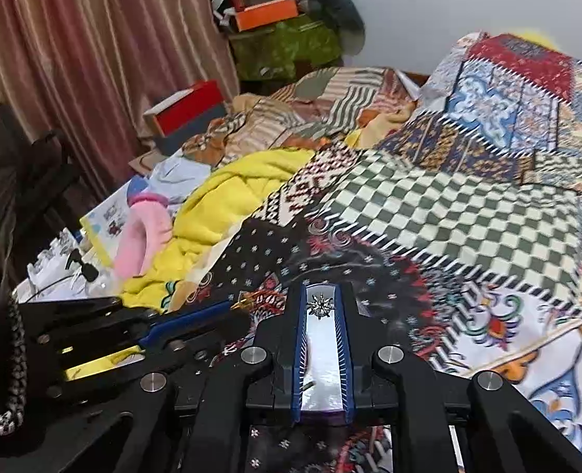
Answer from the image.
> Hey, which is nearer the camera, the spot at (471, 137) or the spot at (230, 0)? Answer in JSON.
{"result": "spot at (471, 137)"}
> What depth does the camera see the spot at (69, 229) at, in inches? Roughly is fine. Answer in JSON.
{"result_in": 55}
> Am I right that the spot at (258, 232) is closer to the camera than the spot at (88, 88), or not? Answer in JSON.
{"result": true}
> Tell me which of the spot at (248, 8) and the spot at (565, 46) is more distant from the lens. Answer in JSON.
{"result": "spot at (248, 8)"}
